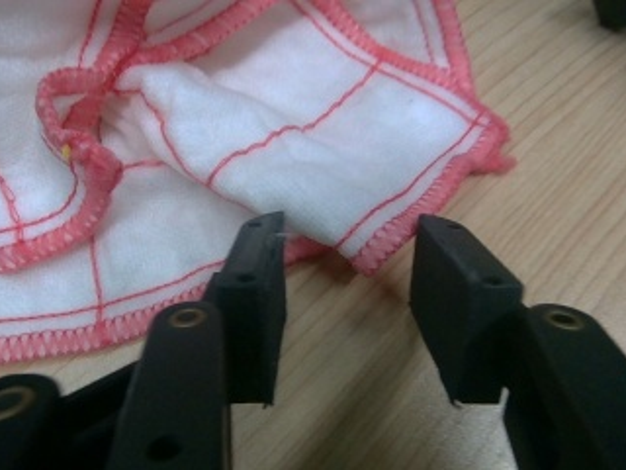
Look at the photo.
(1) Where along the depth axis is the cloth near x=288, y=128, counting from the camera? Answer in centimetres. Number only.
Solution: 10.6
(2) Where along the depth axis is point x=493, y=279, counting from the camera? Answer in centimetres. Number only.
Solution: 7.0
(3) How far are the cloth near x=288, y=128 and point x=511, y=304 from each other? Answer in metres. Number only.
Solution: 0.066
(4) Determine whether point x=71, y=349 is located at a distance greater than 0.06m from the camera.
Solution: Yes
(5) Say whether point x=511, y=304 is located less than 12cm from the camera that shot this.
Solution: Yes
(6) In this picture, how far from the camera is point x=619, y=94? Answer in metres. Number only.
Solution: 0.145
